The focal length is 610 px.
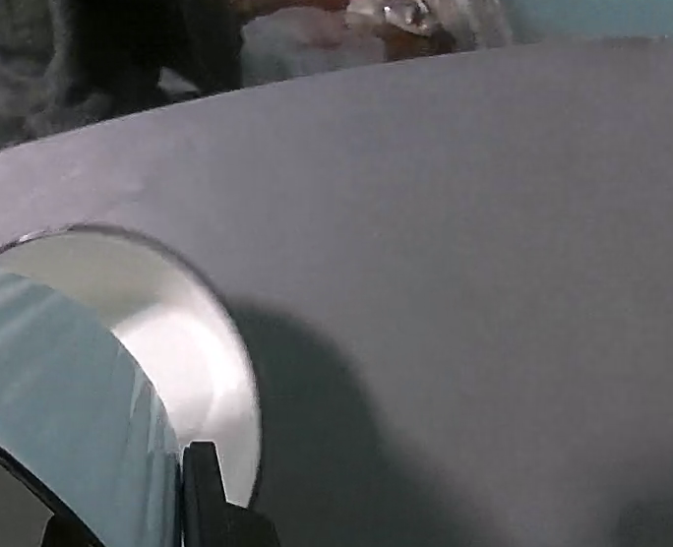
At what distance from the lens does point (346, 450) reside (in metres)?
0.201

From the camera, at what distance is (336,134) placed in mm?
214

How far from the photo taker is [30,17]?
0.327 metres

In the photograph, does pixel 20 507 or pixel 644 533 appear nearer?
pixel 20 507

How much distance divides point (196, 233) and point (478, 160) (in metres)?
0.105

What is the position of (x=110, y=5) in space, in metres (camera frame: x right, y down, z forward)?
(-0.125, -0.163, 0.320)

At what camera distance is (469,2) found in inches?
22.88

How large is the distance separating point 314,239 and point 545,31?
348mm

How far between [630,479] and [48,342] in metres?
0.205

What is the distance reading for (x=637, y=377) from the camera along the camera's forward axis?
20.5 cm

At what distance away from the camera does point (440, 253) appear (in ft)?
0.687

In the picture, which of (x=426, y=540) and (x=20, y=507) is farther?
(x=426, y=540)

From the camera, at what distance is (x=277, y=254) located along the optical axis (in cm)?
20.9

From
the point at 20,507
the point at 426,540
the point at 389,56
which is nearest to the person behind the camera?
the point at 20,507

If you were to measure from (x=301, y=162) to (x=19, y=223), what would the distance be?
0.366 feet

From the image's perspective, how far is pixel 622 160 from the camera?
0.701 feet

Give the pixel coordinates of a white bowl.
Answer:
(187,342)

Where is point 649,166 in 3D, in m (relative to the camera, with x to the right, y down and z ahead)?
(0.126, -0.041, 0.213)
